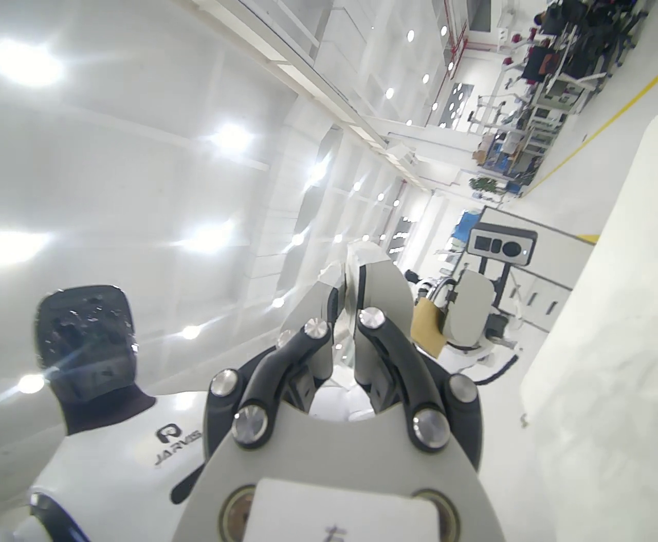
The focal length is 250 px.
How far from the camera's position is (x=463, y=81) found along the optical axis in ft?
21.120

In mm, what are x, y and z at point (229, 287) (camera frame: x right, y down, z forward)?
(-1847, 479, 4523)

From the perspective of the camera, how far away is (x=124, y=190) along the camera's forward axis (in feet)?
8.510

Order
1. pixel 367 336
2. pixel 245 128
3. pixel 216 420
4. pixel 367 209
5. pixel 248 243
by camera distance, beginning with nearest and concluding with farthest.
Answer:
pixel 216 420
pixel 367 336
pixel 245 128
pixel 248 243
pixel 367 209

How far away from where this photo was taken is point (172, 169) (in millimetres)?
2911

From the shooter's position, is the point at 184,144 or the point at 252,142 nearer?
the point at 184,144

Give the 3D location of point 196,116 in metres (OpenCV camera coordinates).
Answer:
(-1.593, -1.734, 2.846)

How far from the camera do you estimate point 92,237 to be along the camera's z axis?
8.160ft

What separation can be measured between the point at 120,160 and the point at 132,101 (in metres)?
0.609

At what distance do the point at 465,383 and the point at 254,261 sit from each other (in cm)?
451.5

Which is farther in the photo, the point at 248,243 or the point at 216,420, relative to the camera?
the point at 248,243

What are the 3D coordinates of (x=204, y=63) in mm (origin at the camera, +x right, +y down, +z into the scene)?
(-1444, -2291, 2691)

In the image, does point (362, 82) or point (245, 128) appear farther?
point (362, 82)

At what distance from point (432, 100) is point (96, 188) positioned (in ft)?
25.100

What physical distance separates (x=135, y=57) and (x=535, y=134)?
6756 mm

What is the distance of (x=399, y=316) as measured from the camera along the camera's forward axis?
0.353 feet

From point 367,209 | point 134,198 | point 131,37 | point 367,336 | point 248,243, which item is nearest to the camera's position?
point 367,336

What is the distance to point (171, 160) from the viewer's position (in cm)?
285.2

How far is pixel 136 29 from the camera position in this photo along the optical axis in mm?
2106

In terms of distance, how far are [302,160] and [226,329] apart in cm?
344.1

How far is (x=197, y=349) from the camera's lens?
4290 millimetres

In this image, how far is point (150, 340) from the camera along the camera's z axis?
3472mm

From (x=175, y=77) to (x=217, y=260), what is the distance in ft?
8.142
